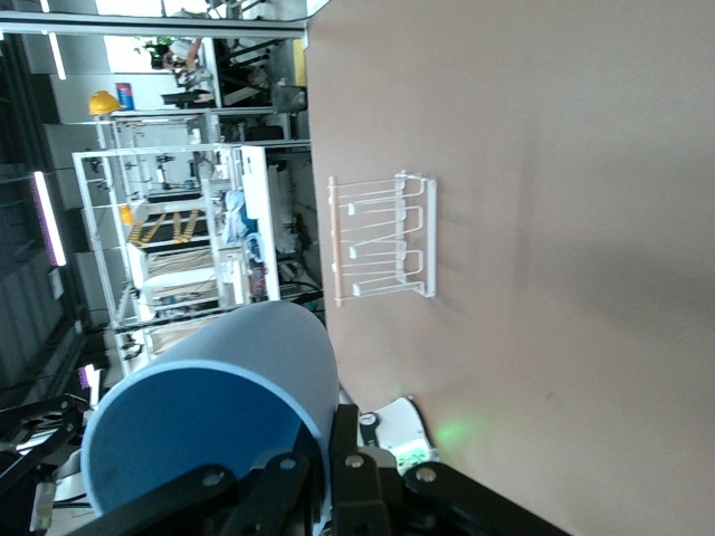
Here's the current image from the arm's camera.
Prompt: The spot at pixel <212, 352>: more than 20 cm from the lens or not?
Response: No.

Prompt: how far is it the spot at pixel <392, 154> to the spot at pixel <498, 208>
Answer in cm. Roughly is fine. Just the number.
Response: 36

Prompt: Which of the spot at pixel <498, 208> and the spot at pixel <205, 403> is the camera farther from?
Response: spot at pixel <498, 208>

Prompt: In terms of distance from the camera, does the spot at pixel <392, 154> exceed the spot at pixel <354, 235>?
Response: No.

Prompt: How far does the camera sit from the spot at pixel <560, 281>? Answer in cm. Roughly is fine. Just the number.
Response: 55

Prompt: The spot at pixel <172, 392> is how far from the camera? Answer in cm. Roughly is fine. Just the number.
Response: 17

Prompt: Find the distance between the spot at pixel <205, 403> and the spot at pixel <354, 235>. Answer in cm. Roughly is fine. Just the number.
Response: 99

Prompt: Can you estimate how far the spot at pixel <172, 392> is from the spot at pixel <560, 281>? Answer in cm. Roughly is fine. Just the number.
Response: 51

